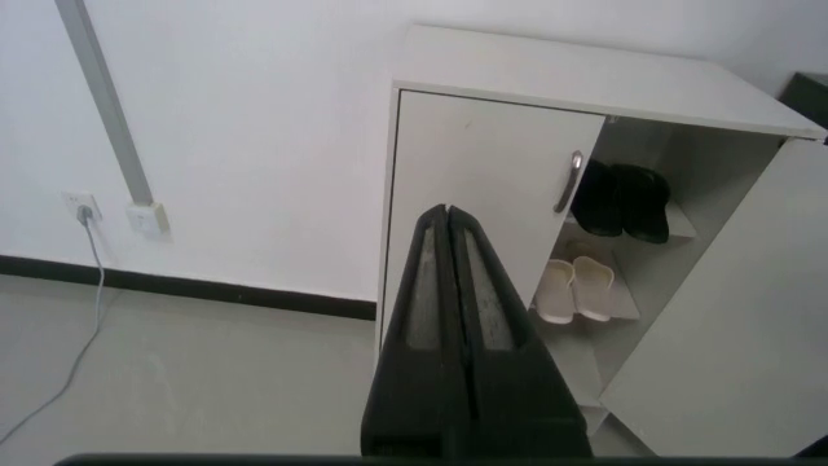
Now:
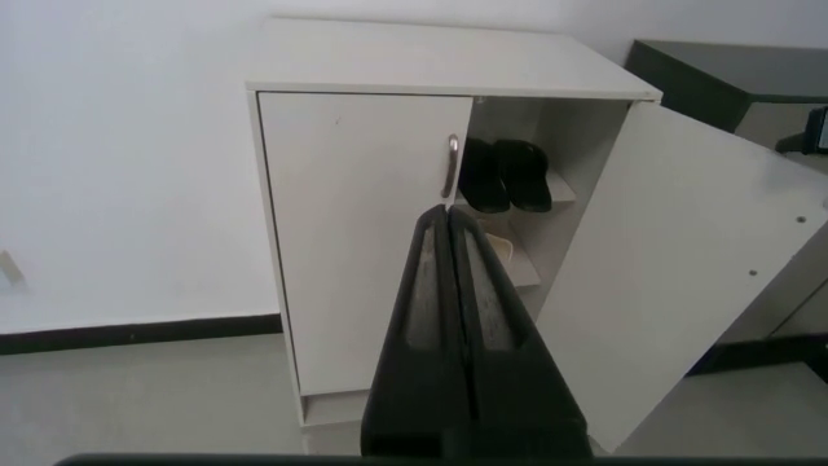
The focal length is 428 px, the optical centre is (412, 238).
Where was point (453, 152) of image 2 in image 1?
[574, 169]
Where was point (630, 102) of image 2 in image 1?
[784, 139]
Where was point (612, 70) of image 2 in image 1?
[766, 102]
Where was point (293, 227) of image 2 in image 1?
[406, 219]
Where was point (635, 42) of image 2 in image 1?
[797, 75]
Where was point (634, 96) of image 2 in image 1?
[791, 132]
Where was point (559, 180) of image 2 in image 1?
[679, 214]
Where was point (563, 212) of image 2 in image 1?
[679, 248]
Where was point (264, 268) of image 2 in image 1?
[363, 255]
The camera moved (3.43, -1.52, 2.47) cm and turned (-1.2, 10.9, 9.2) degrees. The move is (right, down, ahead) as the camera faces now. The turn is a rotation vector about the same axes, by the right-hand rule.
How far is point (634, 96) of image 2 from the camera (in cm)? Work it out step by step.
Match in image 1: (791, 132)
Lens distortion: small
Without the rotation = (791, 132) rotated by (1.2, -10.9, -9.2) degrees = (649, 90)
Disparity in x = 649 − 634 = 15 px
Pixels from centre = 649 − 412 = 237 px
Depth = (focal length × move right − pixels from centre × move ahead) ÷ disparity = (428 × 3.43 − 237 × 2.47) ÷ 15 = (1468.04 − 585.39) ÷ 15 = 882.65 ÷ 15 = 58.8 cm
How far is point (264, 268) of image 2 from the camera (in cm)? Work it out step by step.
Match in image 1: (363, 255)
Lens distortion: small
Without the rotation = (363, 255) rotated by (1.2, -10.9, -9.2) degrees = (281, 261)
Disparity in x = 281 − 264 = 17 px
Pixels from centre = 281 − 412 = -131 px
Depth = (focal length × move right − pixels from centre × move ahead) ÷ disparity = (428 × 3.43 − (-131) × 2.47) ÷ 17 = (1468.04 − (-323.57)) ÷ 17 = 1791.61 ÷ 17 = 105.4 cm
